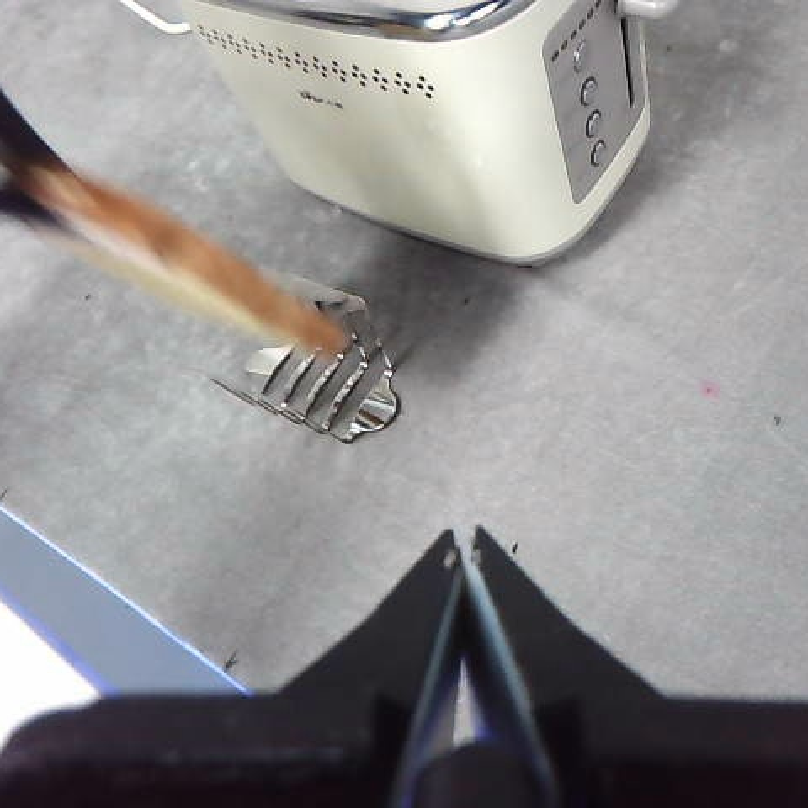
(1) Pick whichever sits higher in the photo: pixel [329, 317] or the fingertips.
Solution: Pixel [329, 317].
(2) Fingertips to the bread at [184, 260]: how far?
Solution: 18.4 centimetres.
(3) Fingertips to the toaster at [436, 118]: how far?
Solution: 29.6 centimetres.
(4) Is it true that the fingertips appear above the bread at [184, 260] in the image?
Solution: No.
